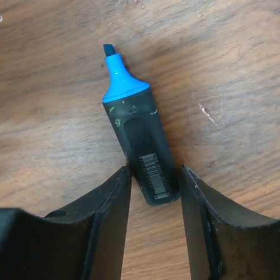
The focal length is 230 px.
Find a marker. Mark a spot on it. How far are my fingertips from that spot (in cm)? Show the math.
Where the fingertips would meet: pixel (154, 171), depth ≈ 14.9 cm
Marker: pixel (138, 134), depth ≈ 12.7 cm
Ahead = object depth − fingertip depth = 12.7 − 14.9 = -2.2 cm
Right of the fingertips ≈ -0.9 cm
Down from the fingertips ≈ -2.3 cm
Straight-line distance = √(ahead² + right² + down²) = √((-2.2)² + (-0.9)² + (-2.3)²) = 3.3 cm
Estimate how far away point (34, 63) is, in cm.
12.9
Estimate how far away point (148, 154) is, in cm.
13.3
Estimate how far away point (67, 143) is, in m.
0.147
